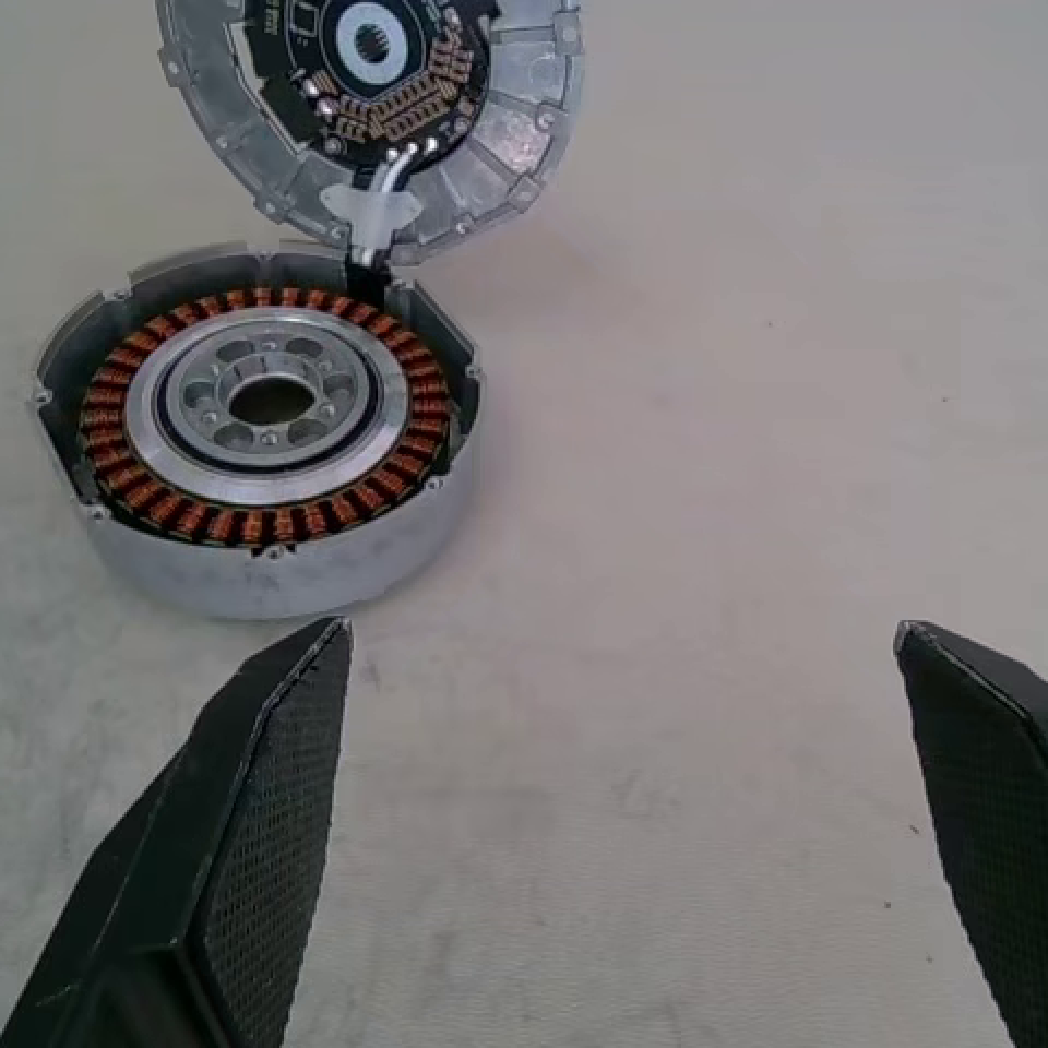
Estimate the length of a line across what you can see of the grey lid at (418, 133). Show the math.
Real size ≈ 8.1 cm
Edges: (204, 133), (570, 133)
Apparent size = 570 − 204 = 366 px
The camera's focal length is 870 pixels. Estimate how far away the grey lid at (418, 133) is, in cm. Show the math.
Distance = focal length × real size / apparent size = 870 × 8.1 / 366 = 19.3 cm
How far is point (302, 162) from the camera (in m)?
0.192
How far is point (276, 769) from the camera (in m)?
0.077
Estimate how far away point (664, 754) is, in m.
0.174
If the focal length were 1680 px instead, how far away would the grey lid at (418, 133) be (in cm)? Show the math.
Distance = focal length × real size / apparent size = 1680 × 8.1 / 366 = 37.2 cm
